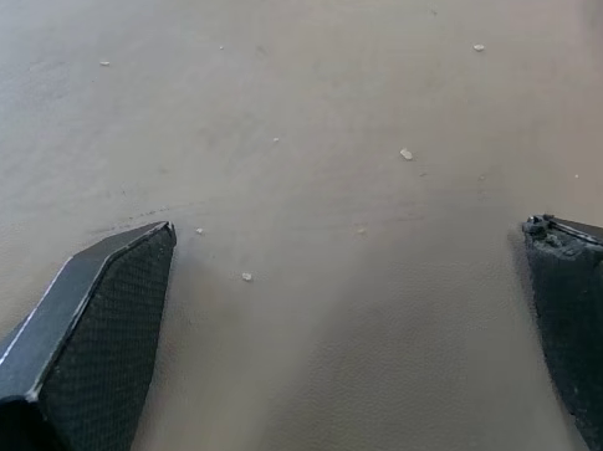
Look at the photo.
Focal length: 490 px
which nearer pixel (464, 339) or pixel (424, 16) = pixel (464, 339)
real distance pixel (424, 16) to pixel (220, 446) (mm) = 137
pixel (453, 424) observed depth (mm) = 86
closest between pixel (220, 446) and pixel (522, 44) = pixel (220, 446)
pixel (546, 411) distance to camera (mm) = 88
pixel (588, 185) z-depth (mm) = 112
